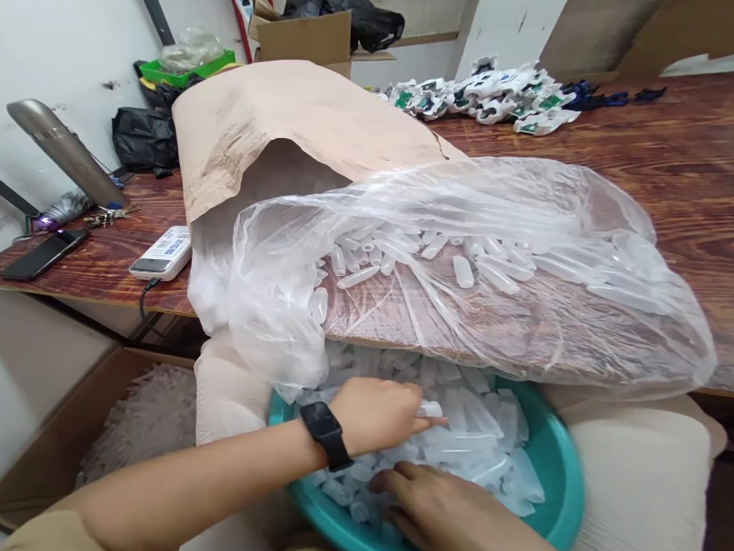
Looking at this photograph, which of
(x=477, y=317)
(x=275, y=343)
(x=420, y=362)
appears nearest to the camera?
(x=275, y=343)

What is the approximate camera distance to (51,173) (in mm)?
485

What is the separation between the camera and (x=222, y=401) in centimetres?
28.2

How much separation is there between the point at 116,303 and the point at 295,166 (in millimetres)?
392

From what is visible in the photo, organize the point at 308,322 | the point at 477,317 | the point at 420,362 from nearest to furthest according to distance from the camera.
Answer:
the point at 308,322, the point at 477,317, the point at 420,362

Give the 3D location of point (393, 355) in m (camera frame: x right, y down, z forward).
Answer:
(0.032, 0.142, 0.385)

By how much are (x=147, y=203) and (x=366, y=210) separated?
1.834ft

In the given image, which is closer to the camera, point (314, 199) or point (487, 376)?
point (314, 199)

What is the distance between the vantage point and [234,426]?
274mm

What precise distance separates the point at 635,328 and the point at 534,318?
0.291ft

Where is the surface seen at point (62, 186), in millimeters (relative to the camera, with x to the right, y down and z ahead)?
(-693, -279, 502)

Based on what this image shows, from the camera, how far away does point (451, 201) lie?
34.9 centimetres

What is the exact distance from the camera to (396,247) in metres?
0.418

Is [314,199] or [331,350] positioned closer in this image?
[314,199]

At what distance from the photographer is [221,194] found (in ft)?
0.968

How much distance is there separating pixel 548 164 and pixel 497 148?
0.401 meters

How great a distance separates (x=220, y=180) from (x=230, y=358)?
0.915 feet

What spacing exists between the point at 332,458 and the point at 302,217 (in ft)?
1.018

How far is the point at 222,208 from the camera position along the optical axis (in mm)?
376

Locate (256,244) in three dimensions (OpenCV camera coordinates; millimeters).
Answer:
(-127, -48, 305)

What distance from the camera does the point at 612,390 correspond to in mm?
322

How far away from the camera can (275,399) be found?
0.295 meters

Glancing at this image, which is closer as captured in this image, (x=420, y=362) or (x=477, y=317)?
(x=477, y=317)
